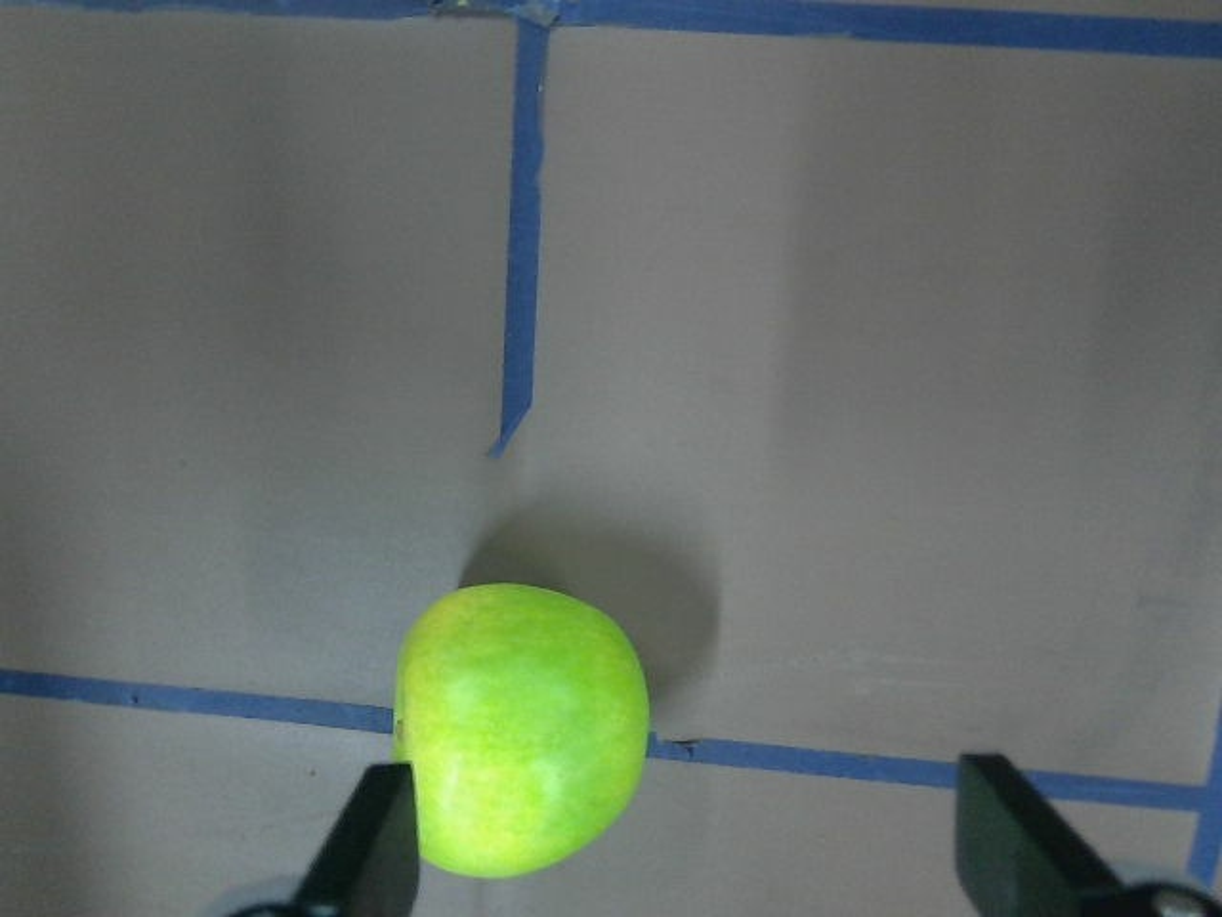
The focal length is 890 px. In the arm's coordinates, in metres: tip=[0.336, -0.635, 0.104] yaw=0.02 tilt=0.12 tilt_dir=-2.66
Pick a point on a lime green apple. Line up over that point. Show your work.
Lime green apple: pixel (520, 692)
Where the gripper would land: (693, 590)
Gap right in the picture ≈ -0.044 m
Gap up in the picture ≈ -0.014 m
Picture right, in the arm's axes = (cos(yaw), sin(yaw)) = (cos(0.02), sin(0.02)) = (1.000, 0.020)
Picture up, in the arm's axes = (-sin(yaw), cos(yaw)) = (-0.020, 1.000)
Move = gap right × picture right + gap up × picture up = -0.044 × (1.000, 0.020) + (-0.014) × (-0.020, 1.000) = (-0.044, -0.015) m
Target = tip + move = (0.336, -0.635) + (-0.044, -0.015) = (0.292, -0.650) m
Length of the move = √((-0.044)² + (-0.015)²) = 0.046 m
Already lined up (within 0.02 m)? 0.046 ≥ 0.02, so no
